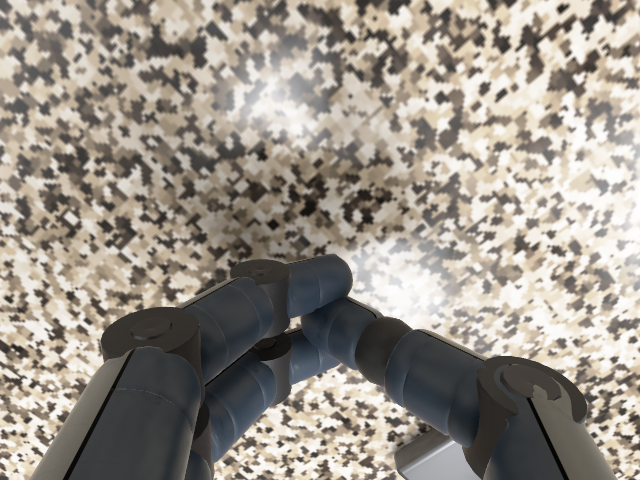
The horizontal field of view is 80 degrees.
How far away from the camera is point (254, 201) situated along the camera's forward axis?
0.466 ft

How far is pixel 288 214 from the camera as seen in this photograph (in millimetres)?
144

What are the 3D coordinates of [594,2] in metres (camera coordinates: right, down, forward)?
(0.086, -0.075, 0.119)

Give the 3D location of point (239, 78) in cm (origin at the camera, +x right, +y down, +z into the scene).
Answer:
(-2.7, -5.4, 12.8)

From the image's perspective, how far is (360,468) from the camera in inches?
7.34

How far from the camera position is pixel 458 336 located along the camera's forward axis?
161 millimetres

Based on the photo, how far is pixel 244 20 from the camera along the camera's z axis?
0.122 metres

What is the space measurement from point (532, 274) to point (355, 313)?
0.290 ft

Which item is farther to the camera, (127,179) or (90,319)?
(90,319)

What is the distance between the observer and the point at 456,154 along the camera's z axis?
0.135 metres

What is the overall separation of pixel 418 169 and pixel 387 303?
5.5cm

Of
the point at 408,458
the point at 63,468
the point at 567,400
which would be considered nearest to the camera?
the point at 63,468

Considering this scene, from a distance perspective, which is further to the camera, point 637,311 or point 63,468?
point 637,311

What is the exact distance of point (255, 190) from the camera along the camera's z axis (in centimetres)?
14.1

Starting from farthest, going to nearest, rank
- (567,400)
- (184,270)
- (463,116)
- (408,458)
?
(408,458) → (184,270) → (463,116) → (567,400)

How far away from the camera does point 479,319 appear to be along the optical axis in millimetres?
158

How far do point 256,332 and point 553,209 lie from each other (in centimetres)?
11.9

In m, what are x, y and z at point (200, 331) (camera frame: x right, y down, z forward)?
(-0.024, 0.019, 0.077)

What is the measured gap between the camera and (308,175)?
0.455 ft

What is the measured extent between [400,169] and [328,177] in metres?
0.026

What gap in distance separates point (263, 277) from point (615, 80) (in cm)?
13.3

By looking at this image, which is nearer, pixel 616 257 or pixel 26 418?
pixel 616 257

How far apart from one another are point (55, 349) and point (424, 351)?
0.528ft
